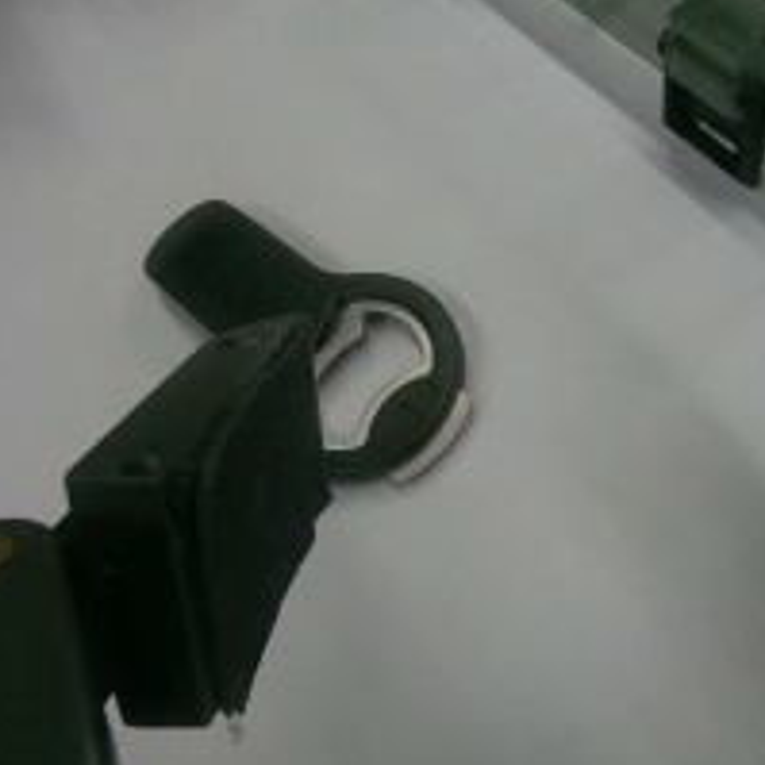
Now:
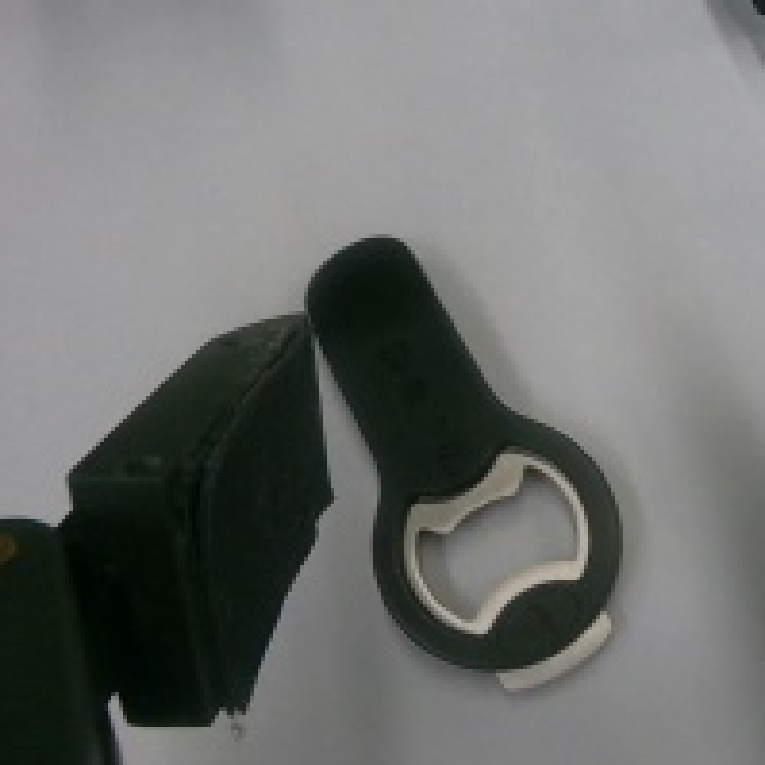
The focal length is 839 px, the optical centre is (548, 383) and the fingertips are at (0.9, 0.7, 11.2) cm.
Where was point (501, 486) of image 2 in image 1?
[347, 334]
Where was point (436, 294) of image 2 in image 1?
[256, 222]
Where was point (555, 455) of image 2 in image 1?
[386, 293]
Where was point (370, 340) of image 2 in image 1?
[211, 269]
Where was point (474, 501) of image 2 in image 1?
[328, 355]
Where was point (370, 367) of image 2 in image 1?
[218, 286]
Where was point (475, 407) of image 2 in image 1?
[306, 282]
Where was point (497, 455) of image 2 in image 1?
[338, 312]
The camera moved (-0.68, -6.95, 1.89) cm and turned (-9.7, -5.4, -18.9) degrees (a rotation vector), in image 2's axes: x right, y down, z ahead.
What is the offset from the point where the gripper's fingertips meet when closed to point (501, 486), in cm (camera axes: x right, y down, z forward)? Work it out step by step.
In image 1: (347, 334)
Lens distortion: small
Without the rotation = (347, 334) rotated by (9.7, 5.4, 18.9) degrees = (473, 142)
Shift in y = 142 - 486 = -344 px
Pixels from centre = 142 - 383 = -241 px
Depth = (focal length * move down - pixels from centre * move ahead) / shift = (839 * (-6.95) - (-241) * 1.89) / (-344) = (-5831.05 - (-455.49)) / (-344) = -5375.56 / (-344) = 15.6 cm
Right of the camera = (x - centre x) * depth / focal length = (501 - 548) * 15.6 / 839 = -0.9 cm
Down from the camera = (y - centre y) * depth / focal length = (486 - 383) * 15.6 / 839 = 1.9 cm
From the fingertips = (right, down, depth) - fingertips = (-0.9, 1.9, 15.6) - (0.9, 0.7, 11.2) = (-1.8, 1.2, 4.4) cm
Between the fingers? no
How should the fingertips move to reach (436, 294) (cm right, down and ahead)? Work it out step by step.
In image 1: (256, 222)
Lens distortion: small
Without the rotation = (256, 222) rotated by (9.7, 5.4, 18.9) degrees = (420, -1)
Shift in y = -1 - 294 = -295 px
Pixels from centre = -1 - 383 = -384 px
Depth = (focal length * move down - pixels from centre * move ahead) / shift = (839 * (-6.95) - (-384) * 1.89) / (-295) = (-5831.05 - (-725.76)) / (-295) = -5105.29 / (-295) = 17.3 cm
Right of the camera = (x - centre x) * depth / focal length = (436 - 548) * 17.3 / 839 = -2.3 cm
Down from the camera = (y - centre y) * depth / focal length = (294 - 383) * 17.3 / 839 = -1.8 cm
From the fingertips = (right, down, depth) - fingertips = (-2.3, -1.8, 17.3) - (0.9, 0.7, 11.2) = (-3.2, -2.5, 6.1) cm
Between the fingers? no
